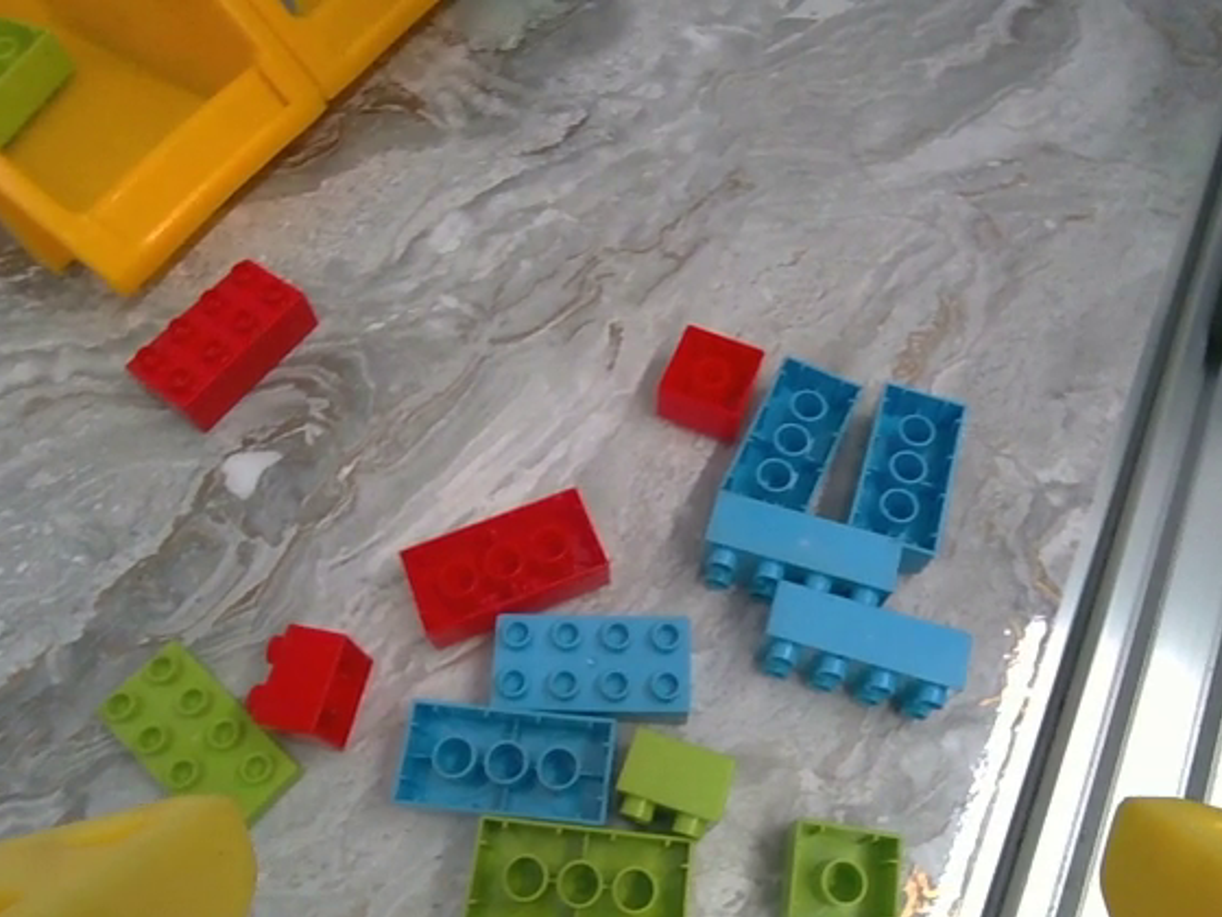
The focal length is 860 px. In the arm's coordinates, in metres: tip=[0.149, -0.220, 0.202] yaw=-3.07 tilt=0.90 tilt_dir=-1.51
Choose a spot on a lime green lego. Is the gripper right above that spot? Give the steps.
Lime green lego: at (180, 721)
Spot straight below the gripper: (666, 903)
Offset right in the picture ≈ -0.156 m
Offset up in the picture ≈ 0.052 m
Picture right, in the arm's axes = (cos(yaw), sin(yaw)) = (cos(-3.07), sin(-3.07)) = (-0.997, -0.072)
Picture up, in the arm's axes = (-sin(yaw), cos(yaw)) = (0.072, -0.997)
Move = offset right * picture right + offset up * picture up = -0.156 * (-0.997, -0.072) + 0.052 * (0.072, -0.997) = (0.159, -0.041) m
New position = tip + move = (0.149, -0.220) + (0.159, -0.041) = (0.308, -0.261) m
Length of the move = sqrt(0.159^2 + (-0.041)^2) = 0.164 m
Lined up (within 0.02 m)? 0.164 >= 0.02, so no
